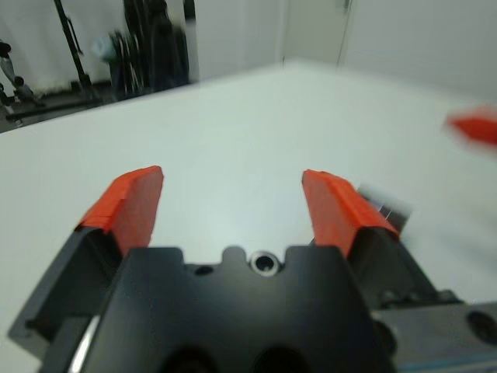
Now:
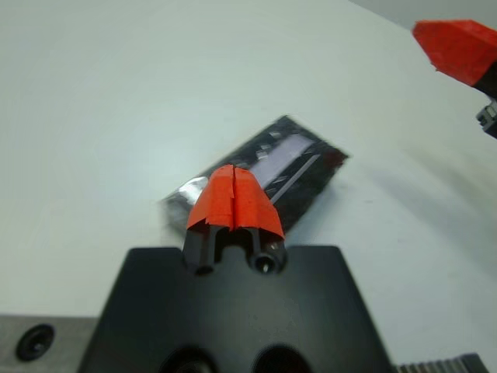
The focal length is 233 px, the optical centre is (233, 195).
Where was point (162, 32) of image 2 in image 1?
[248, 158]
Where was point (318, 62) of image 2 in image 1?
[355, 161]
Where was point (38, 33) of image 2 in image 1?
[181, 170]
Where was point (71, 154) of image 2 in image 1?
[227, 241]
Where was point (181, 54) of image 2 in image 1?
[264, 172]
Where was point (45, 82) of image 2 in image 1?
[198, 200]
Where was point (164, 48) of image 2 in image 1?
[253, 169]
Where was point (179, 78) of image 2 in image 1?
[268, 188]
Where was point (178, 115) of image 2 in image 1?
[275, 212]
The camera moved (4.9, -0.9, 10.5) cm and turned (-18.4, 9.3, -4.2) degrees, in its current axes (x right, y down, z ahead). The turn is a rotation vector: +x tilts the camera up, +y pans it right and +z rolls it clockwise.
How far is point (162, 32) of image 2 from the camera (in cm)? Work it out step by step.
Same point in image 1: (248, 158)
Lens distortion: small
With the camera's turn undone = (248, 158) rotated by (18.4, -9.3, 4.2) degrees = (215, 74)
Parallax in x = 215 − 162 = 53 px
Pixels from centre = 215 − 233 = -18 px
Depth = (focal length × move right − pixels from centre × move ahead) ÷ parallax = (233 × 4.9 − (-18) × 10.5) ÷ 53 = (1141.7 − (-189)) ÷ 53 = 1330.7 ÷ 53 = 25.1 cm
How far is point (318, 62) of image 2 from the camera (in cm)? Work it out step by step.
Same point in image 1: (355, 161)
Lens distortion: small
With the camera's turn undone = (355, 161) rotated by (18.4, -9.3, 4.2) degrees = (324, 92)
Parallax in y = 92 − 62 = 30 px
Pixels from centre = 92 − 195 = -103 px
Depth = (focal length × move down − pixels from centre × move ahead) ÷ parallax = (233 × (-0.9) − (-103) × 10.5) ÷ 30 = (-209.7 − (-1081.5)) ÷ 30 = 871.8 ÷ 30 = 29.1 cm
